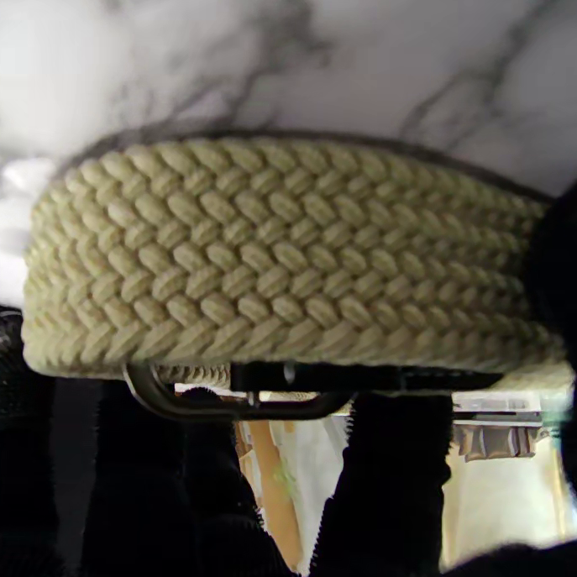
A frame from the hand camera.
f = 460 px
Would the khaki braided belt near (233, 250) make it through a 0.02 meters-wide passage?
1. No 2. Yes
1. No
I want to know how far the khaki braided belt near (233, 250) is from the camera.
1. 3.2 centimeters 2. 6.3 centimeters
2. 6.3 centimeters
